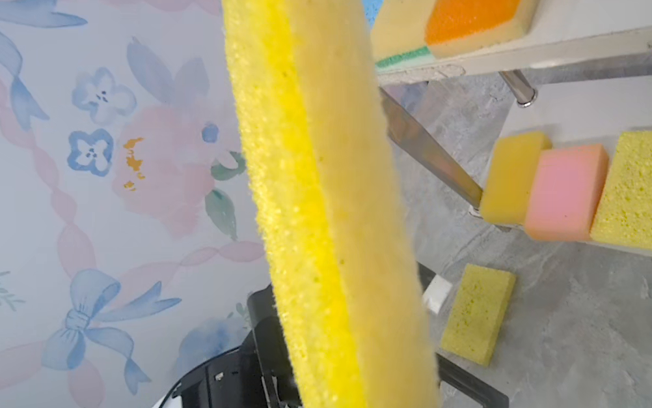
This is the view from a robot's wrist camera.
> Which of the two, the spot at pixel [335, 120] or the spot at pixel [109, 47], is further from the camera?
the spot at pixel [109, 47]
> The spot at pixel [360, 226] is how far from the camera? In millimeters, please. No need to be exact.
approximately 73 millimetres
> Of the two, the spot at pixel [561, 298] and the spot at pixel [185, 46], which one is farther back?
the spot at pixel [185, 46]
> Tell me the distance from the viewpoint to the spot at pixel [458, 209]. In millimeters, please. No need to be exact.
approximately 701 millimetres
